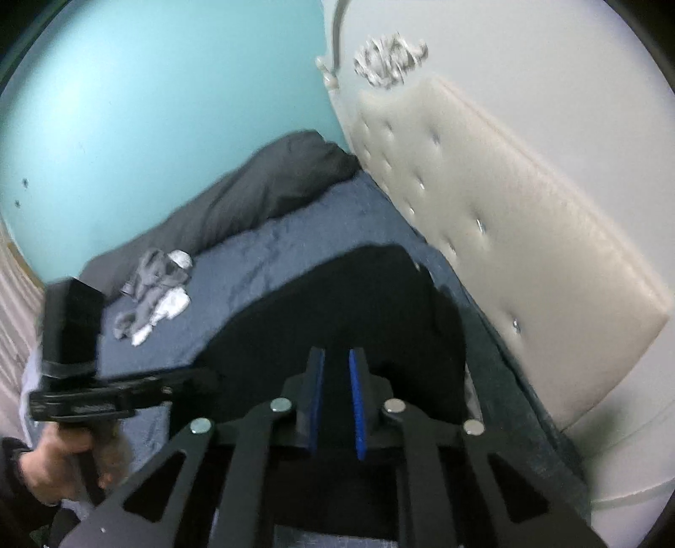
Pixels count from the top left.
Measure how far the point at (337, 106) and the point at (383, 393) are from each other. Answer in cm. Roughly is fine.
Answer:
128
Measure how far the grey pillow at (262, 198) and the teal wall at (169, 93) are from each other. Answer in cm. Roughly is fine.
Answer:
84
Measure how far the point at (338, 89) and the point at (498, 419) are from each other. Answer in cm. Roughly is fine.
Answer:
130
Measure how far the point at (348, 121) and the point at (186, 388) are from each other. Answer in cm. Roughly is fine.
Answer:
109
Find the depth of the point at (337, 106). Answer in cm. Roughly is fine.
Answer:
101
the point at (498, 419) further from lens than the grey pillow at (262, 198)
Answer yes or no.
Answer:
No
